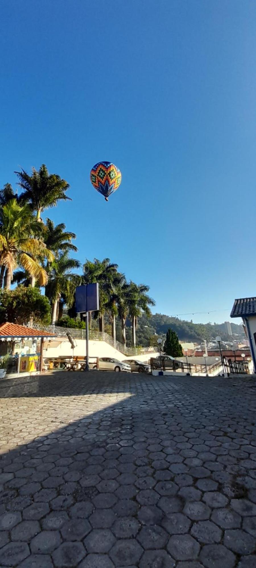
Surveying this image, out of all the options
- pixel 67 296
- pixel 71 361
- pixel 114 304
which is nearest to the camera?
pixel 71 361

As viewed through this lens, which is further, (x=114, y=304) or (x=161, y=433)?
(x=114, y=304)

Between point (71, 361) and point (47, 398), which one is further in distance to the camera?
point (71, 361)

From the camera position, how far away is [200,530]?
2.04 meters

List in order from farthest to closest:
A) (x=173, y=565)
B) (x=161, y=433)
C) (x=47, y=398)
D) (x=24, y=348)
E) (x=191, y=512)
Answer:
1. (x=24, y=348)
2. (x=47, y=398)
3. (x=161, y=433)
4. (x=191, y=512)
5. (x=173, y=565)

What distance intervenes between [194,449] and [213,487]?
874mm

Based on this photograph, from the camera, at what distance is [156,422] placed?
4.68 m

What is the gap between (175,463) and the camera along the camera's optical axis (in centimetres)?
310

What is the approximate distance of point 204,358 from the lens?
39.9 metres

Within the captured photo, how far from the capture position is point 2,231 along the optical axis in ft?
51.8

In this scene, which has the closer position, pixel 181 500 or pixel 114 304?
pixel 181 500

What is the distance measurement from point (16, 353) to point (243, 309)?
13000 millimetres

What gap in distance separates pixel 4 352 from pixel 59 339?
4996mm

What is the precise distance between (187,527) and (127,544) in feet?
1.81

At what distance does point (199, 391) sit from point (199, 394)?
1.49ft

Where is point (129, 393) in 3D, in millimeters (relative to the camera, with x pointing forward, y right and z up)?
(7820, 43, -3711)

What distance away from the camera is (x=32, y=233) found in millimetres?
18281

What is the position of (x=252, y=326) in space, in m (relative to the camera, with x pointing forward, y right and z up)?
(12.07, 6.47, -2.20)

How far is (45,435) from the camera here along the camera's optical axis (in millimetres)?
4254

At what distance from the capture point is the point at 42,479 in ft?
9.43

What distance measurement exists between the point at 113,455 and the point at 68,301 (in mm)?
25992

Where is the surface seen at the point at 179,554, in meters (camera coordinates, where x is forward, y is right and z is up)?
(1.81, 0.40, -2.11)

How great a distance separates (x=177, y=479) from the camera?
2760 millimetres
